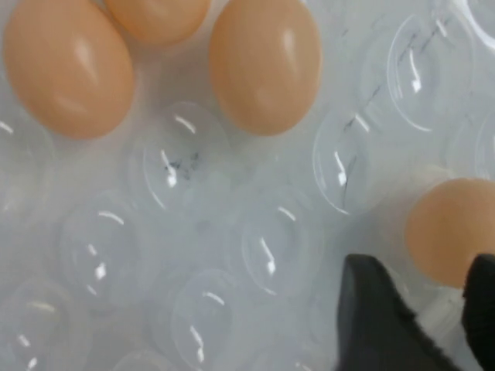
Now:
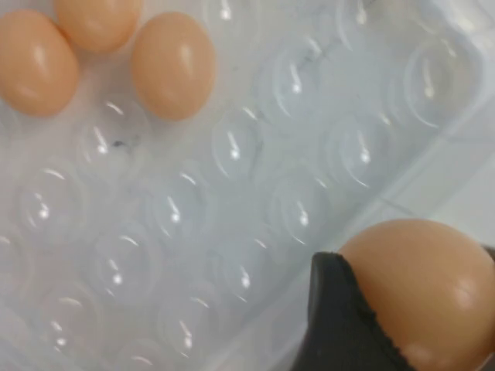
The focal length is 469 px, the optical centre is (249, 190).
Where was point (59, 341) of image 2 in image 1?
out of view
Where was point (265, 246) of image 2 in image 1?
hidden
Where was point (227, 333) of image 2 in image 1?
out of view
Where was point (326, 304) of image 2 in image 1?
on the gripper
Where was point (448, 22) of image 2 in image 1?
out of view
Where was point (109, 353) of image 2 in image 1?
out of view
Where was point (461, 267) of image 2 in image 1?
out of view
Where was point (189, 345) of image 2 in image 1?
out of view
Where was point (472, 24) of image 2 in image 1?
out of view
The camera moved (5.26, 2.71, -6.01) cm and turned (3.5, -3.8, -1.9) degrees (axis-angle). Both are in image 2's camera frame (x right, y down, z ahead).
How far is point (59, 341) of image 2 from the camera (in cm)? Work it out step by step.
In image 1: out of view, so can't triangulate
Depth by eye ~ 28.6 cm
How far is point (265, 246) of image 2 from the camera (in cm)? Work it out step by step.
In image 1: hidden, so can't triangulate
Depth by eye ~ 26.6 cm
